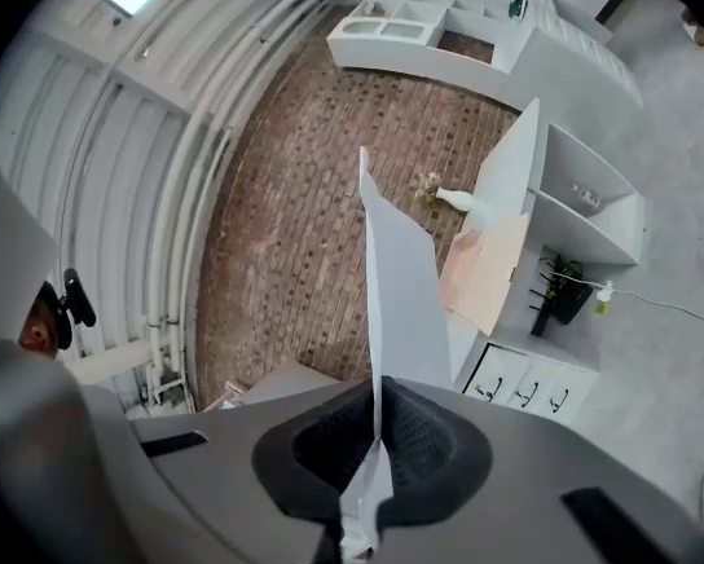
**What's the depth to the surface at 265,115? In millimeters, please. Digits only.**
1351

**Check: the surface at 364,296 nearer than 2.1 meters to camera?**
Yes.

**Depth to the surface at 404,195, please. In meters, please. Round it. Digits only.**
1.13

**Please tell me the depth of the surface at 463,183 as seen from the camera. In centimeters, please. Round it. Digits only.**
104

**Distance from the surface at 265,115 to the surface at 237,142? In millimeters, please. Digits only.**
343

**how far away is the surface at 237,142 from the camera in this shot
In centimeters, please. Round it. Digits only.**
144

